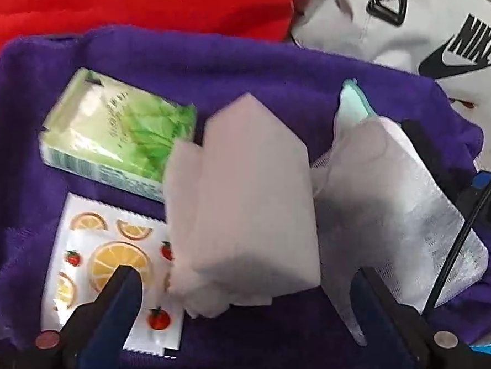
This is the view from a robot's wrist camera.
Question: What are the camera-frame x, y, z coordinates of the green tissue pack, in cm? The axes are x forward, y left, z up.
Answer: (15.4, 6.6, 2.5)

